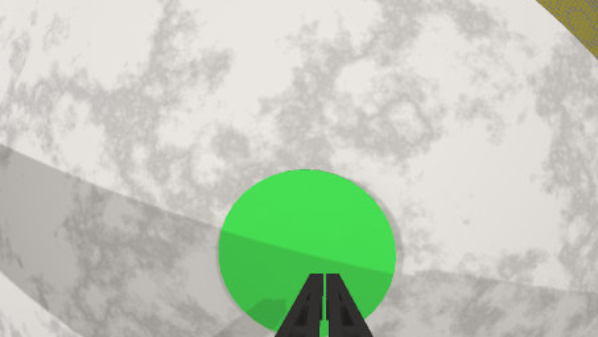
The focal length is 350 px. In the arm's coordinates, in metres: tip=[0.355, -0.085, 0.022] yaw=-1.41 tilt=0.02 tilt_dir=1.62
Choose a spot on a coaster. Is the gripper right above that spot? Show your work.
Coaster: pixel (304, 240)
Where the gripper would land: (326, 254)
Gap right in the picture ≈ -0.011 m
Gap up in the picture ≈ 0.007 m
Picture right, in the arm's axes = (cos(yaw), sin(yaw)) = (cos(-1.41), sin(-1.41)) = (0.160, -0.987)
Picture up, in the arm's axes = (-sin(yaw), cos(yaw)) = (0.987, 0.160)
Move = gap right · picture right + gap up · picture up = -0.011 · (0.160, -0.987) + 0.007 · (0.987, 0.160) = (0.005, 0.012) m
Goal = tip + move = (0.355, -0.085) + (0.005, 0.012) = (0.360, -0.073) m
Length of the move = √(0.005² + 0.012²) = 0.013 m
Lined up (within 0.02 m)? 0.013 < 0.02, so yes
